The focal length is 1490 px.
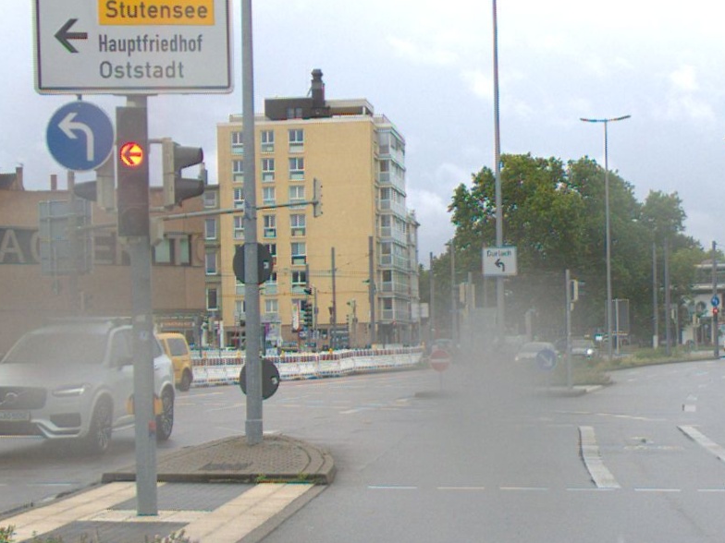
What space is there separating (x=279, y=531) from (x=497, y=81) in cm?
3081

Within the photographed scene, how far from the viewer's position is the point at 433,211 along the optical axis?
1627 inches

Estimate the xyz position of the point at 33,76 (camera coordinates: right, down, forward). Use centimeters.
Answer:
(-281, -159, 1314)

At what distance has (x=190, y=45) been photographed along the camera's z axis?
13.3 metres

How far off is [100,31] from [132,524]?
4067 mm

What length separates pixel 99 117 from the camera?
13230mm

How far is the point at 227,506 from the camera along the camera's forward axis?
45.4ft

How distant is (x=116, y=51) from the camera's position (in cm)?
1325

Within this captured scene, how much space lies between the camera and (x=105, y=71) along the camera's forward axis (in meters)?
13.2

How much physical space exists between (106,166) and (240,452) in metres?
6.42

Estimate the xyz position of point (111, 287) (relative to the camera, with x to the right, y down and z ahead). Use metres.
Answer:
(-10.57, 0.68, 64.18)

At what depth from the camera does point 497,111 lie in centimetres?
4179

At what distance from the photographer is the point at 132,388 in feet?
72.2

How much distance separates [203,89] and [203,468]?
513cm

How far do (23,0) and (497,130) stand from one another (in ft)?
95.8

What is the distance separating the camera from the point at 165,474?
16.2 m

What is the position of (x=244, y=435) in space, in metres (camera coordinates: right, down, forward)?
(-1.76, 2.36, 22.54)
